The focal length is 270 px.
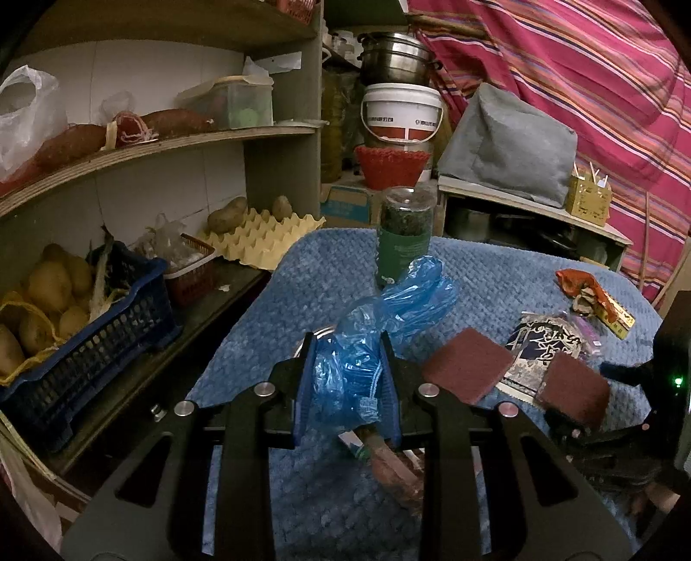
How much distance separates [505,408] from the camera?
0.061 meters

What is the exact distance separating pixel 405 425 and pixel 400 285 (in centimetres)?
9.8

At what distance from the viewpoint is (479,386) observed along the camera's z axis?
0.606 feet

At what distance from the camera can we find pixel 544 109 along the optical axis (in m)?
0.720

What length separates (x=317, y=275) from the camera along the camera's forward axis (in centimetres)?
34.9

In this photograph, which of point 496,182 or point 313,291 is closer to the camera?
point 313,291

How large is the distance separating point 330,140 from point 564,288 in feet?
2.571

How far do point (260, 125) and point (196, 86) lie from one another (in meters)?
0.178

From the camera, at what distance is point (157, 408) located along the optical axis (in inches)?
11.68

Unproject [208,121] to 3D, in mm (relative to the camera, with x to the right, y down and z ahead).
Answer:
(-237, -268, 363)

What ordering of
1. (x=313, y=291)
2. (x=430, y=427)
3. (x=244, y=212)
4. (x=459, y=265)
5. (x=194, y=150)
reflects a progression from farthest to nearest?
(x=244, y=212)
(x=194, y=150)
(x=459, y=265)
(x=313, y=291)
(x=430, y=427)

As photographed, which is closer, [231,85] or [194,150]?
[231,85]

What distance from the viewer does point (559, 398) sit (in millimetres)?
155

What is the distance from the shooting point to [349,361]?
11.2 centimetres

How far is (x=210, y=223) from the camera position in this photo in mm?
608

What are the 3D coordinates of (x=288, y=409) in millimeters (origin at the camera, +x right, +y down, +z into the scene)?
(-16, 38, 68)

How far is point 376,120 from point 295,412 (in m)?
0.984
